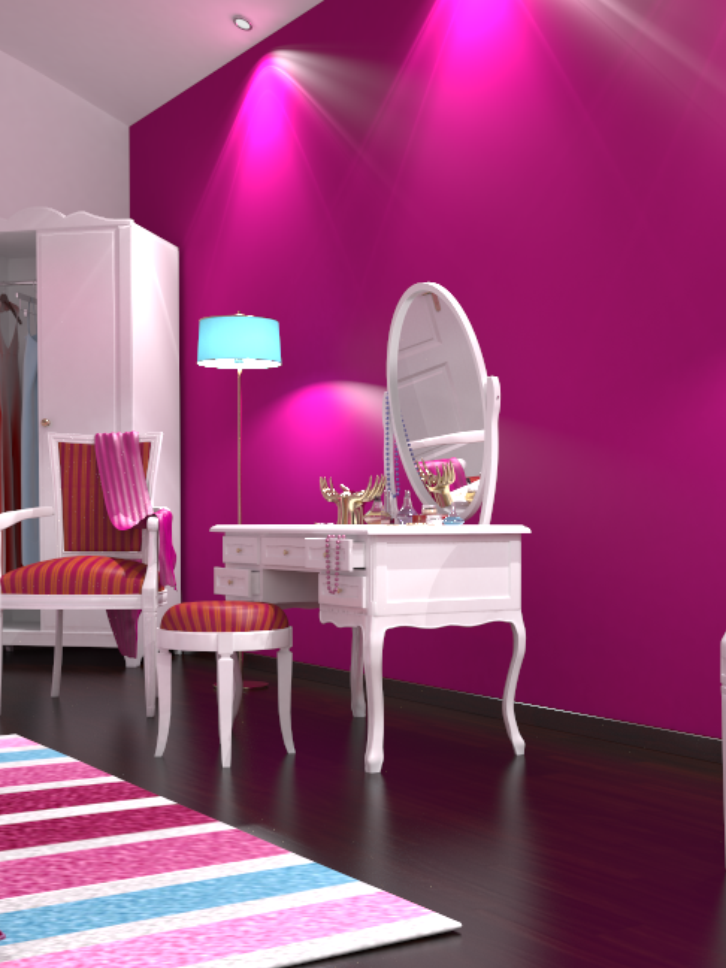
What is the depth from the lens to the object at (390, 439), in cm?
391.7
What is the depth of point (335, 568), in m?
3.18
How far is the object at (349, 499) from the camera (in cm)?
392.6
